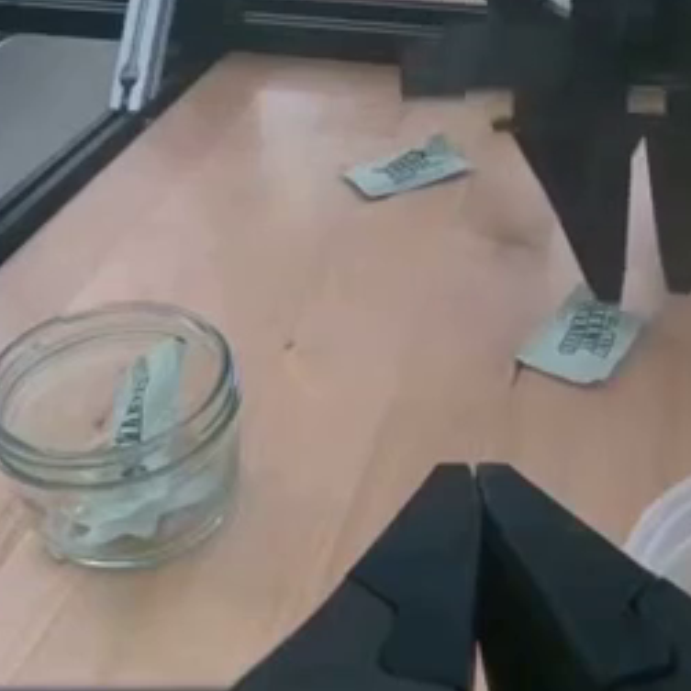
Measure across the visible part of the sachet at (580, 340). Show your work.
Real span ≈ 3.3 cm
Edges: (547, 322), (619, 362)
Span in the image = √((619 − 547)² + (362 − 322)²) = 82 px
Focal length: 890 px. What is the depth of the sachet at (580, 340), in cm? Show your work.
Depth = focal length × real span ÷ span in the image = 890 × 3.3 ÷ 82 = 35.8 cm
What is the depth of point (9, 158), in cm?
216.1
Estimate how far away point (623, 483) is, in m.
0.286
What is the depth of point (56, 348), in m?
0.270
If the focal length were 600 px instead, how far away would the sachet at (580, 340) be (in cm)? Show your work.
Depth = focal length × real span ÷ span in the image = 600 × 3.3 ÷ 82 = 24.1 cm
